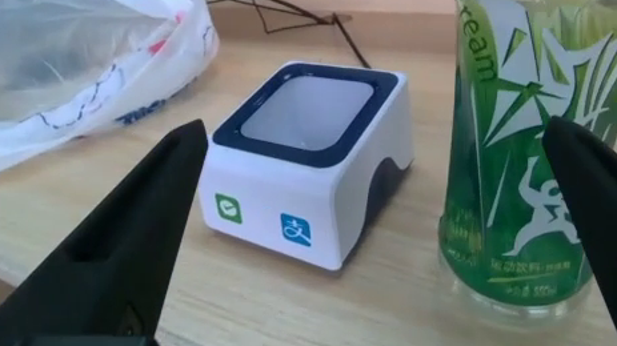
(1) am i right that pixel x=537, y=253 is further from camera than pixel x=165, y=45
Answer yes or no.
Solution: no
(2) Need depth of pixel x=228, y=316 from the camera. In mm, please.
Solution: about 235mm
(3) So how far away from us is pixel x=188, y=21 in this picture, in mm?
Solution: about 444mm
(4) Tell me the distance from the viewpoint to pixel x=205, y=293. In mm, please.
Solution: about 249mm
